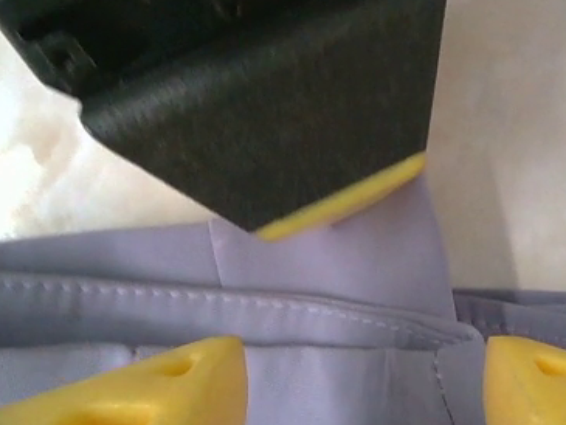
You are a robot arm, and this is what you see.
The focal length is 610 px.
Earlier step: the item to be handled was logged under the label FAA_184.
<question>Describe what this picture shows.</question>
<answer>Yellow gripper fingers are positioned over stitched cloth on a pale surface, with a black part with a yellow edge at the top.</answer>
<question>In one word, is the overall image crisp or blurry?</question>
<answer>Blurry</answer>
<question>fingertips to the hem at [334, 320] under 2 inches? (yes/no)</question>
<answer>no</answer>
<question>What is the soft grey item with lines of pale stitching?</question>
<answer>A piece of fabric</answer>
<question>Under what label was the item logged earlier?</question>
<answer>FAA_184</answer>
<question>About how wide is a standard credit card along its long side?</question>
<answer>A standard credit card is about 8.6 centimetres along its long side.</answer>
